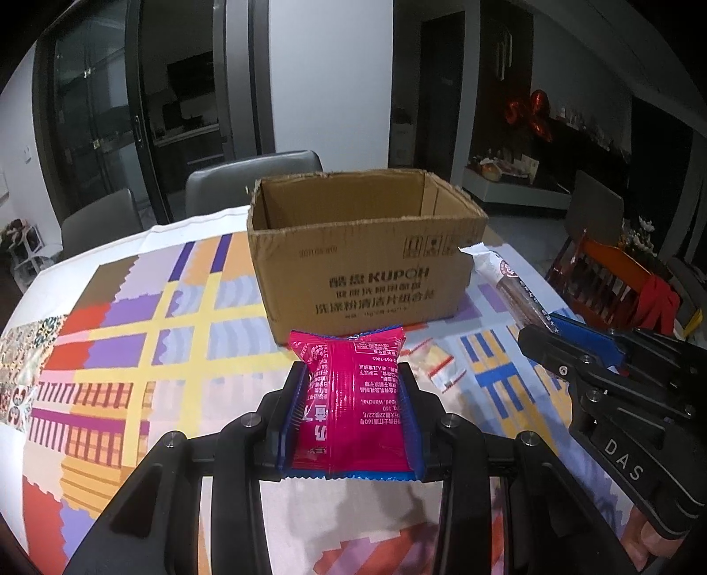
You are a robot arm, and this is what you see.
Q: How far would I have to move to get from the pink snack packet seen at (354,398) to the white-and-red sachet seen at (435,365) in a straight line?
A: ~21.3 cm
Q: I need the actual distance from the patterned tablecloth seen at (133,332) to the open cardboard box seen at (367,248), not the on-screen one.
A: ~37.1 cm
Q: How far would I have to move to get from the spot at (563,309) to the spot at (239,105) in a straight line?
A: ~157.9 cm
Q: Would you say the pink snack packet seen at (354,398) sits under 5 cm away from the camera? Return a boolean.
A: false
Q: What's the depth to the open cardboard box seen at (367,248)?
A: ~23.8 cm
